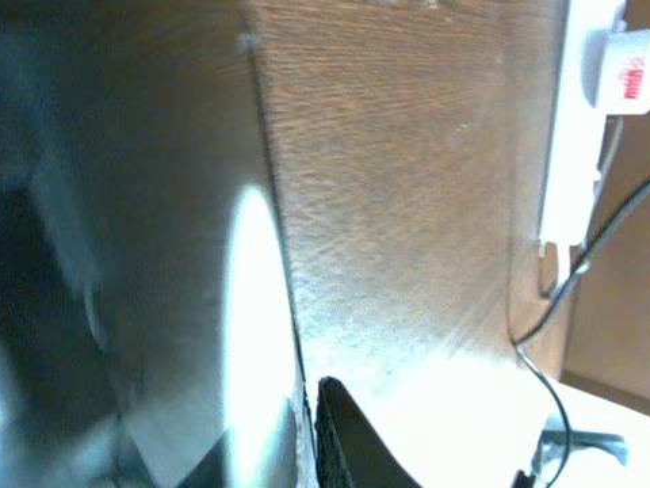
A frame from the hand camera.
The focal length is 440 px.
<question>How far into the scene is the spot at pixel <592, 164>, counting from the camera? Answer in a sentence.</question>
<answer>From the lens, the spot at pixel <592, 164> is about 327 millimeters away.</answer>
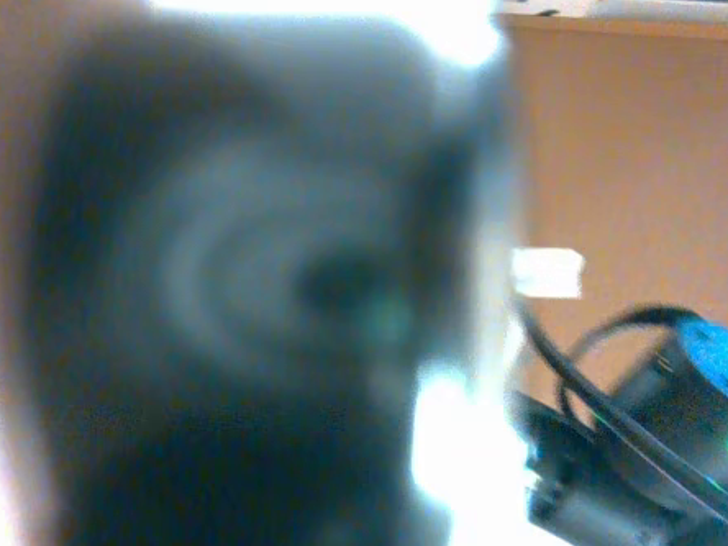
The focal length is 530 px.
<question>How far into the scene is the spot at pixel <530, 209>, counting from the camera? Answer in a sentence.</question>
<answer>From the lens, the spot at pixel <530, 209> is about 901 millimeters away.</answer>
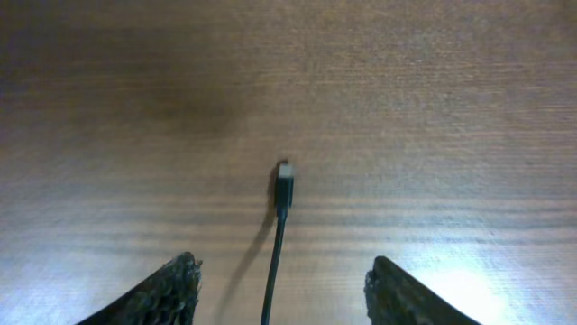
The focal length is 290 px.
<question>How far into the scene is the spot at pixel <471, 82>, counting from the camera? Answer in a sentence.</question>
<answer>From the lens, the spot at pixel <471, 82> is about 172 millimeters away.</answer>
